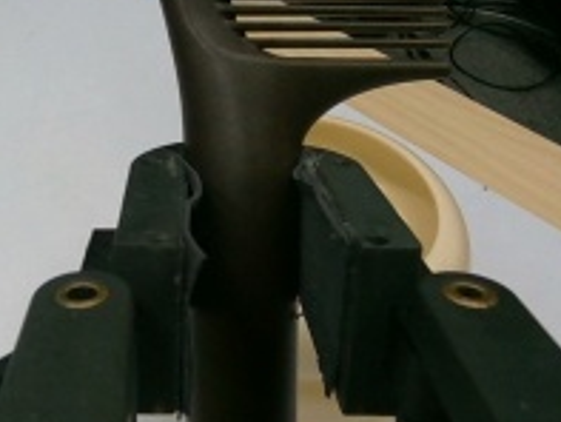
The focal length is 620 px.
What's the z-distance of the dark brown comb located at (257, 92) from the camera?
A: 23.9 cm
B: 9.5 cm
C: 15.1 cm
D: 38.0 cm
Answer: B
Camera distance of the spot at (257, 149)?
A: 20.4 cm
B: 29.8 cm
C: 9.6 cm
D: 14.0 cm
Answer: C
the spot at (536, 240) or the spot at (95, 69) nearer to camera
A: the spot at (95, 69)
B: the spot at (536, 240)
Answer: B
